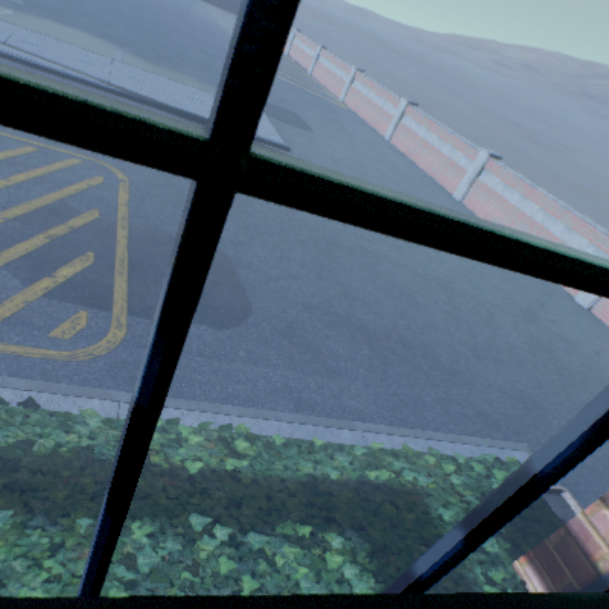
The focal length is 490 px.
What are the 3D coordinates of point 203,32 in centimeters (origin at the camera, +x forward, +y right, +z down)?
(2849, -575, -1456)

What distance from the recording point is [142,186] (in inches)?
313

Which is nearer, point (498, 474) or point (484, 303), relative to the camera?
point (498, 474)

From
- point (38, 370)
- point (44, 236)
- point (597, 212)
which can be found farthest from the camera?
point (597, 212)

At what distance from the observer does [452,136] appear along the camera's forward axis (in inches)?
715

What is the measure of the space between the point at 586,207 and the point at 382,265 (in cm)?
3524

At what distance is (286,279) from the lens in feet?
23.8

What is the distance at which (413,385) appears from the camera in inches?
244

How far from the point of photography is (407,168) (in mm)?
18308

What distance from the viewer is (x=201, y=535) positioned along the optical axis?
194 centimetres

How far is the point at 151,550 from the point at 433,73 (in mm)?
86073

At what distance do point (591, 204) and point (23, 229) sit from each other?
42773 mm

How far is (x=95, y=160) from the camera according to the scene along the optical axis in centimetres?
805

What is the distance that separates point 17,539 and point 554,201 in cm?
1464

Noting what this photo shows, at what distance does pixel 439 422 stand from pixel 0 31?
530 inches

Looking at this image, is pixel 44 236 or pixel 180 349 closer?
pixel 180 349

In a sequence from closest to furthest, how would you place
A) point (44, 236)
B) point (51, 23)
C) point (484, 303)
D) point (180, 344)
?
1. point (180, 344)
2. point (44, 236)
3. point (484, 303)
4. point (51, 23)

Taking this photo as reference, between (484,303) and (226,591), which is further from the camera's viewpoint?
(484,303)

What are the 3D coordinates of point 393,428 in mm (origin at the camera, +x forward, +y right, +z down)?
(5065, 900, 1306)

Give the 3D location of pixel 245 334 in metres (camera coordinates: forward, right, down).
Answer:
(5.61, -0.70, 0.37)

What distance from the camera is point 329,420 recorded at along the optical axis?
473 cm

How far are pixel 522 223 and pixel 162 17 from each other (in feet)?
73.5

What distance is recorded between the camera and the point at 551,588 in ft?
7.79
